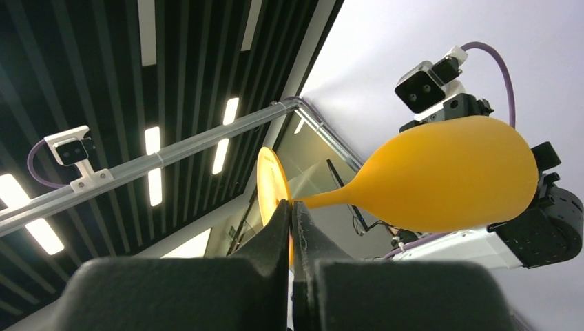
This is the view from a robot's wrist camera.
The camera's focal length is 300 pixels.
- point [362, 87] distance from lens: 0.78 m
- measured distance point [178, 31] to point [160, 178]: 1.56 m
- excess range of point [160, 178] relative to point [529, 76]: 2.37 m
- dist point [345, 36] to point [529, 76]: 0.41 m
- point [148, 149] distance to camera: 2.41 m
